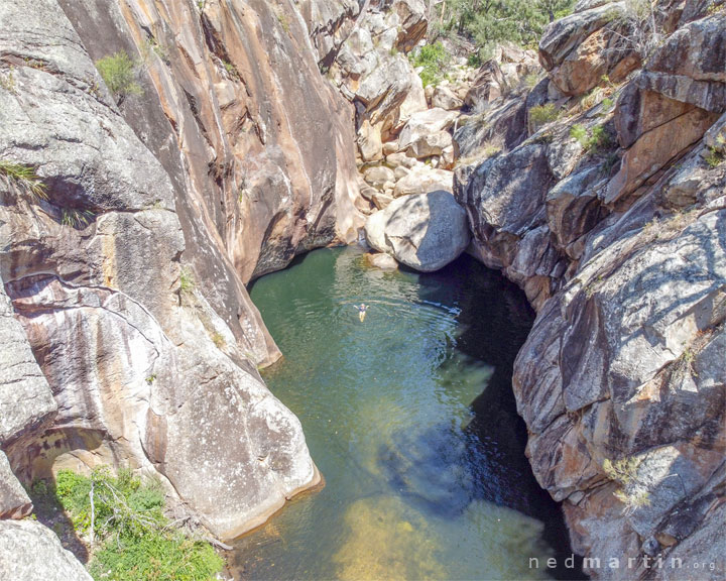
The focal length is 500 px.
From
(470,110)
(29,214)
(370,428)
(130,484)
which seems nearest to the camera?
(29,214)

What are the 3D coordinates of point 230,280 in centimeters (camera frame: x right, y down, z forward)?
(-376, -27, 1425)

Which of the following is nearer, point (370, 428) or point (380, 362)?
point (370, 428)

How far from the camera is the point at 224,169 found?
1770 centimetres

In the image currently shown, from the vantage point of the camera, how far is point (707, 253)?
760 cm

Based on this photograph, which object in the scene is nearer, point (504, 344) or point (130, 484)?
point (130, 484)

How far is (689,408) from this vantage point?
7137 mm

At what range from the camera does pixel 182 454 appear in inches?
375

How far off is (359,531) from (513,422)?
17.3 ft

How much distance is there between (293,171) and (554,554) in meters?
17.5

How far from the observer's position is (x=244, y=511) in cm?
995

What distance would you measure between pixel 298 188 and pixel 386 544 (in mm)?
15989

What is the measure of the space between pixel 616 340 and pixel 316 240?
18684 mm

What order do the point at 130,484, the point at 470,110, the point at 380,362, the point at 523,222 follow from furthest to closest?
the point at 470,110, the point at 523,222, the point at 380,362, the point at 130,484

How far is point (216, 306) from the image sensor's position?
13195 mm

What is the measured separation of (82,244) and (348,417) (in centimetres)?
786

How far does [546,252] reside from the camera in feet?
57.5

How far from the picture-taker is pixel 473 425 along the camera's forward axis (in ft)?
43.0

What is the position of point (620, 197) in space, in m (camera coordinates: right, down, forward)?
(6.57, -2.38, 12.80)

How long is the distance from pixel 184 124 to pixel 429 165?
18.9m

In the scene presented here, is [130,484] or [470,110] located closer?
[130,484]

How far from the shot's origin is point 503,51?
3400 cm

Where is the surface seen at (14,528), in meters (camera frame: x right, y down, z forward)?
(-3.40, 2.32, 4.90)
